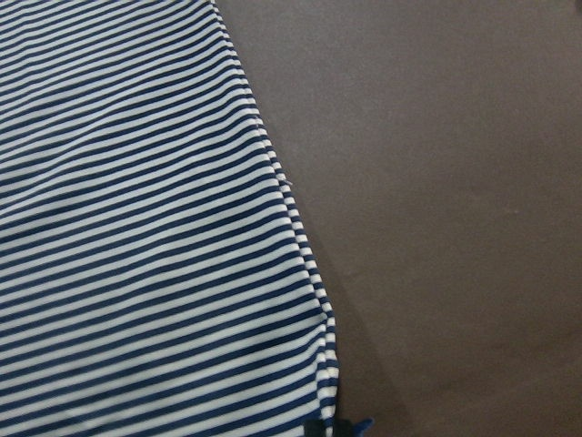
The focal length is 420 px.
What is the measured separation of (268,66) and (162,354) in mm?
148

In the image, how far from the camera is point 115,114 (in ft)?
0.717

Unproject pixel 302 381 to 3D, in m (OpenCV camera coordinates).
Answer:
(0.004, 0.065, 0.168)

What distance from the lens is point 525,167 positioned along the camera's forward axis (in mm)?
184

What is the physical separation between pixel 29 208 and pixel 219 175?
0.313 ft

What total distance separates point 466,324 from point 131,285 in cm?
14.3

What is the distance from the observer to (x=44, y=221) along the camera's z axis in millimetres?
203

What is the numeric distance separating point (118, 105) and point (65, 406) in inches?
5.72

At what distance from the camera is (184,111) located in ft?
0.704

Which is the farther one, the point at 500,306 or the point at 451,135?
the point at 451,135

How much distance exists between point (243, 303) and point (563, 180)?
0.482ft

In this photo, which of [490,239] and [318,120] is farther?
[318,120]

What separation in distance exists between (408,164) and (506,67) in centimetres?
6.9

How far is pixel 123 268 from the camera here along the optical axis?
0.192 metres

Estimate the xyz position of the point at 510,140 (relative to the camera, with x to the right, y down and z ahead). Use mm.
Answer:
(98, -34, 189)

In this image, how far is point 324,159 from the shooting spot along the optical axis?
19.7 centimetres

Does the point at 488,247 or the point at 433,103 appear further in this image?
the point at 433,103

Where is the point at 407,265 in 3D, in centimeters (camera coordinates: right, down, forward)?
(4.9, 2.0, 17.8)

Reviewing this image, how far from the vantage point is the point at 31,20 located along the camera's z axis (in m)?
0.249

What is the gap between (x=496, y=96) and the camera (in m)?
0.196

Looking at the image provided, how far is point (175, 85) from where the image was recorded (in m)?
0.220
